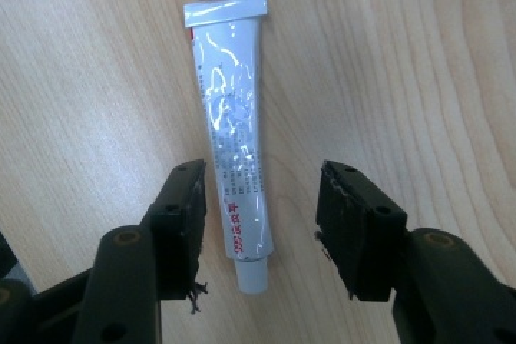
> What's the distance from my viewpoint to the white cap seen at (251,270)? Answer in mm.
138 millimeters
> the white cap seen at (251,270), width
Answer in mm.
13 millimeters
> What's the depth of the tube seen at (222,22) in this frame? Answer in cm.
12.8 centimeters
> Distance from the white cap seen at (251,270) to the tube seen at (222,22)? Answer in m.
0.106 meters
